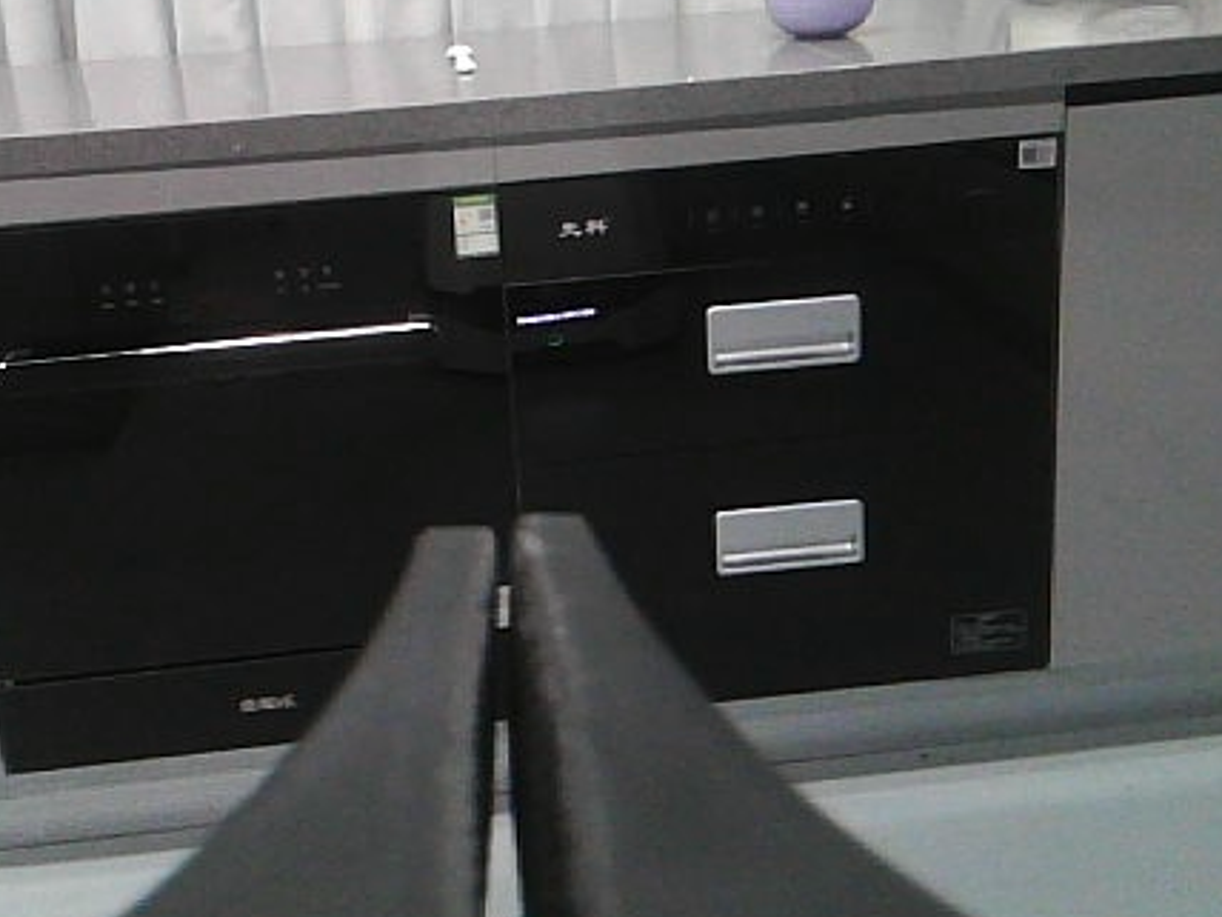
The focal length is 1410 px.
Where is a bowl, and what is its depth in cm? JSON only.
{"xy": [826, 7], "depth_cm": 159.1}
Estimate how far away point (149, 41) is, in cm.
199.4
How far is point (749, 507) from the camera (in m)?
1.55
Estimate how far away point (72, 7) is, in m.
2.00
